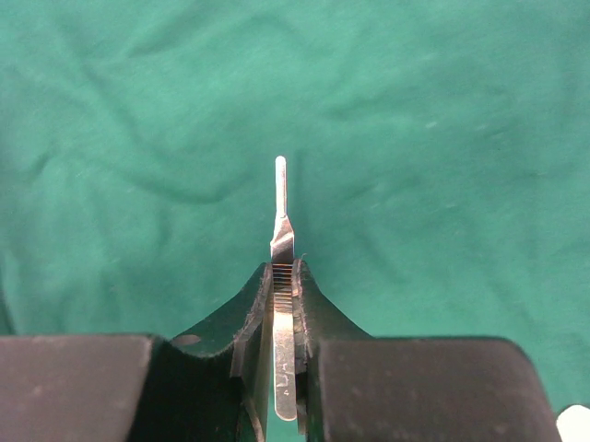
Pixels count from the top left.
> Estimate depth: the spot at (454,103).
5.5 in
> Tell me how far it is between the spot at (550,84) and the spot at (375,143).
2.7 in
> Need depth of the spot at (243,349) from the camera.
2.7 in
